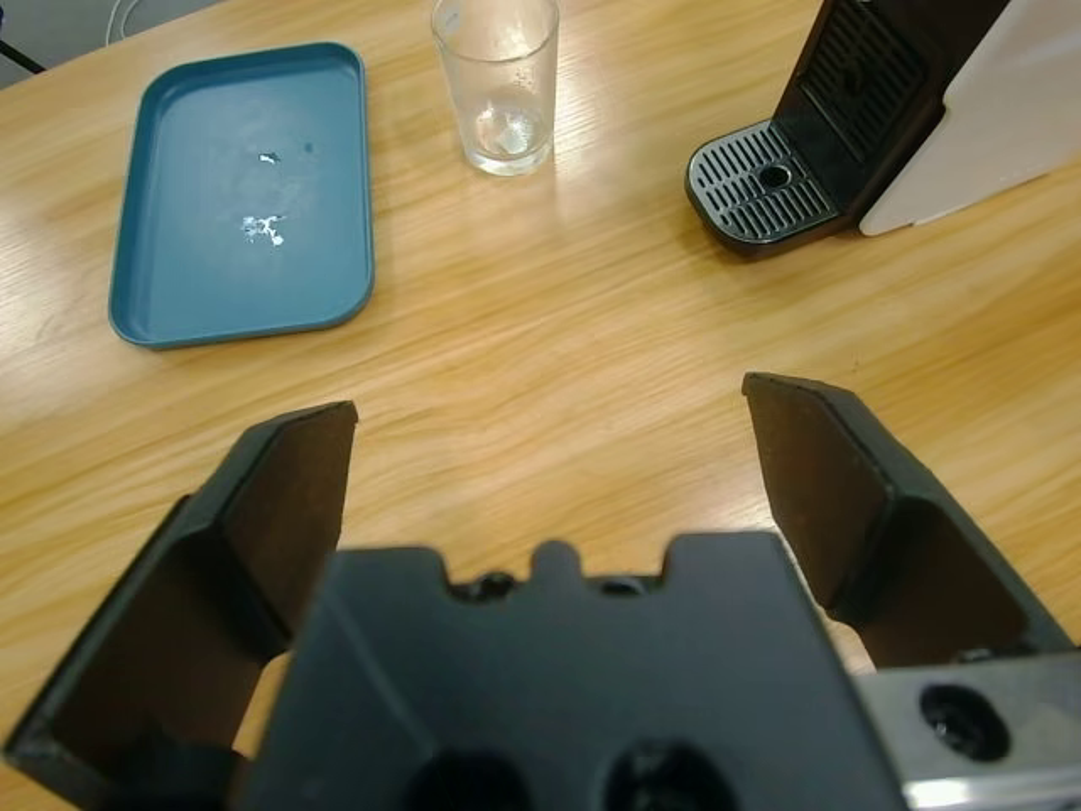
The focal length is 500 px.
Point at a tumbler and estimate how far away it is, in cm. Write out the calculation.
Pixel: (494, 81)
Opposite edges: (450, 88), (554, 88)
Size in pixels = 554 − 450 = 104 px
Real size ≈ 6.3 cm
Depth = focal length × real size ÷ size in pixels = 500 × 6.3 ÷ 104 = 30.3 cm
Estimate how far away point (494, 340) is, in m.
0.317
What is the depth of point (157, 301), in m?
0.326
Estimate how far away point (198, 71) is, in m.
0.371
